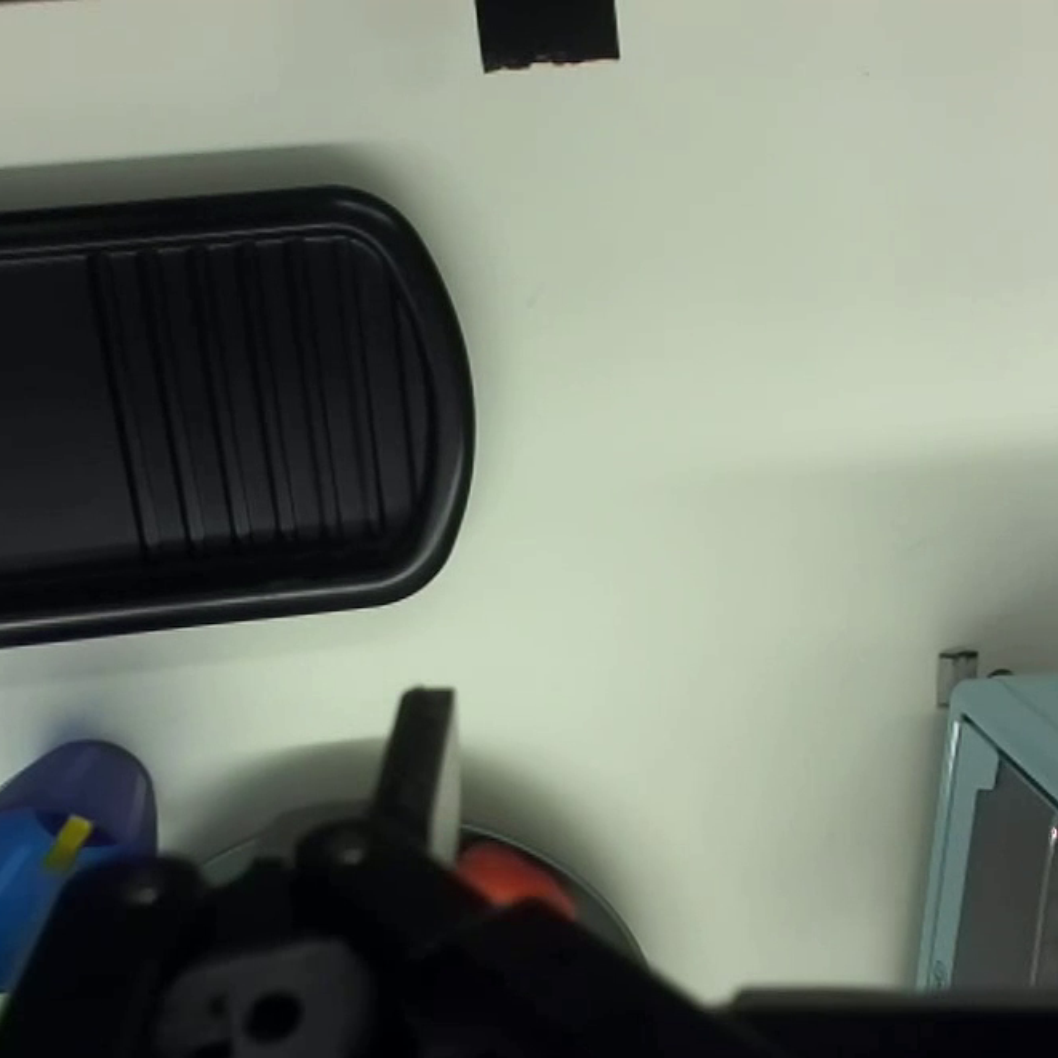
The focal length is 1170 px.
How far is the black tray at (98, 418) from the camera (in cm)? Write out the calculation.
Actual size ≈ 15.3 cm
Edge pixels: (81, 211), (114, 630)
Size in pixels = √((114 - 81)² + (630 - 211)²) = 420 px
Depth = focal length · actual size / size in pixels = 1170 · 15.3 / 420 = 42.6 cm
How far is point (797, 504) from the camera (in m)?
0.498
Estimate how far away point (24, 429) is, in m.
0.448
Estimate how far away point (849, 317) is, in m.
0.476
